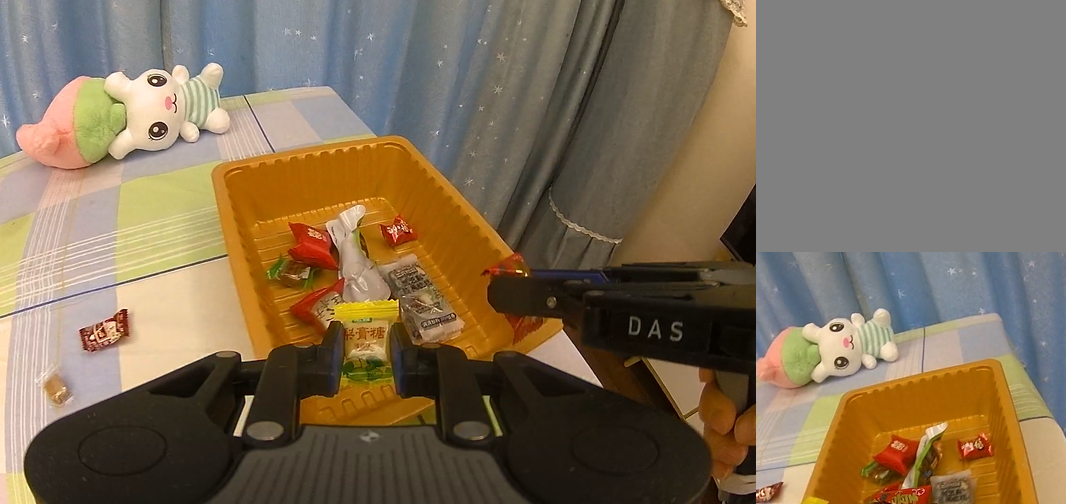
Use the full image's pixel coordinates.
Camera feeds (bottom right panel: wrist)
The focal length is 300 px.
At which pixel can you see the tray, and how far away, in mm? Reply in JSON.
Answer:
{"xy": [834, 450], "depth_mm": 329}

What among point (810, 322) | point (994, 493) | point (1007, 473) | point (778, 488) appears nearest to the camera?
point (1007, 473)

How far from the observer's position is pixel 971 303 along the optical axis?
734mm

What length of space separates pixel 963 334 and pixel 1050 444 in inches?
14.27

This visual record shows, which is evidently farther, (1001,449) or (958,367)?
(958,367)

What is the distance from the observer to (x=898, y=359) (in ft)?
2.040

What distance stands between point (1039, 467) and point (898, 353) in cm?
41.7

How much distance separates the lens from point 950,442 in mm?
364

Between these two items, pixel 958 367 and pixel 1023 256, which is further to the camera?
pixel 1023 256

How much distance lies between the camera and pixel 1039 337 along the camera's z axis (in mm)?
829

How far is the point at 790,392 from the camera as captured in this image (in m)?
0.666

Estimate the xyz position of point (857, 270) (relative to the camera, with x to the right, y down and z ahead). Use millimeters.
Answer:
(-132, -279, 734)

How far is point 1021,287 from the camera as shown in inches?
30.48

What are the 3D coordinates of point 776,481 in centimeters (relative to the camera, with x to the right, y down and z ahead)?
(-20.5, 15.0, 40.5)

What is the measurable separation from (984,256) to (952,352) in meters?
0.289

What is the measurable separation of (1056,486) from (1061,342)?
67.7cm

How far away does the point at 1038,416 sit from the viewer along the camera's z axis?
1.175 ft

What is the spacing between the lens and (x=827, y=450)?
0.322 metres
